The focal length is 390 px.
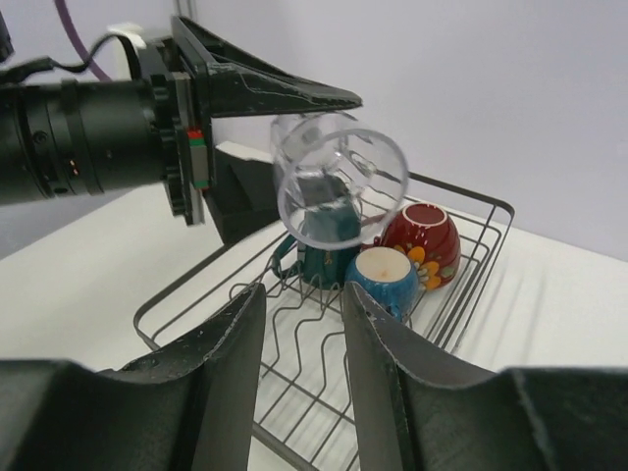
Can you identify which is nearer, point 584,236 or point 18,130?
point 18,130

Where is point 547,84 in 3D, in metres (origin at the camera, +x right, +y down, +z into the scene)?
(0.313, -0.206, 0.509)

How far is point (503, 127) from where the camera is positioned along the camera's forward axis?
1.862 ft

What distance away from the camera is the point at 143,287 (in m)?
0.528

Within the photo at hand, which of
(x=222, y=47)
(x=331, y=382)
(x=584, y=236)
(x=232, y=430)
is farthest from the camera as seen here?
(x=584, y=236)

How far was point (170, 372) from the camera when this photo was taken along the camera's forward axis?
0.222ft

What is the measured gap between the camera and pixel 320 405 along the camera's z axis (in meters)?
0.394

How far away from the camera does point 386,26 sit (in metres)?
0.583

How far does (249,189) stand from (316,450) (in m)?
0.266

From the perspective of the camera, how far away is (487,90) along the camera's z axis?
55.4 cm

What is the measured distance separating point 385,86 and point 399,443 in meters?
0.649

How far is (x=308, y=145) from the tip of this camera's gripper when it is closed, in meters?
0.066

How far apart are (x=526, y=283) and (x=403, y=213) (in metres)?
0.211

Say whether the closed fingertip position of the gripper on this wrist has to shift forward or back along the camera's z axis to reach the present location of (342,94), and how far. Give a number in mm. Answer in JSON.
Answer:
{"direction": "forward", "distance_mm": 51}

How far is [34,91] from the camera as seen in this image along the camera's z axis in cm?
17.8

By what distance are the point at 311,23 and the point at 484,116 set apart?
0.325m

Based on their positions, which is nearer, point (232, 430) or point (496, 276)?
point (232, 430)

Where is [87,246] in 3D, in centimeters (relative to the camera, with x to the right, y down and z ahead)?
(-35.2, 1.2, 59.4)

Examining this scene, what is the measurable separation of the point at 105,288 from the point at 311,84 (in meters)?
0.455

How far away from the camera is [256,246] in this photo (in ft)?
1.952

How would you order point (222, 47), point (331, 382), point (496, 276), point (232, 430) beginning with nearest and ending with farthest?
point (232, 430) → point (222, 47) → point (331, 382) → point (496, 276)

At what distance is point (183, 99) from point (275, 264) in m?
0.302

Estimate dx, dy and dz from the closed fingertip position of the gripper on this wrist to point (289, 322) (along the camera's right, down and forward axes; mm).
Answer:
(-26, 84, 331)

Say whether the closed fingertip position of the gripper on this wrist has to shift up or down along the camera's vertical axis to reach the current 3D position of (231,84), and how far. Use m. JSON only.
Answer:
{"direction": "up", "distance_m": 0.088}

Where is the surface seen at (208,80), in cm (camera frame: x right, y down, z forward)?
(-4.5, -6.8, 16.4)

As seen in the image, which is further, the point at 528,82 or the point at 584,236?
the point at 584,236

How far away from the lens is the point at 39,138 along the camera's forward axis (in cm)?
17.3
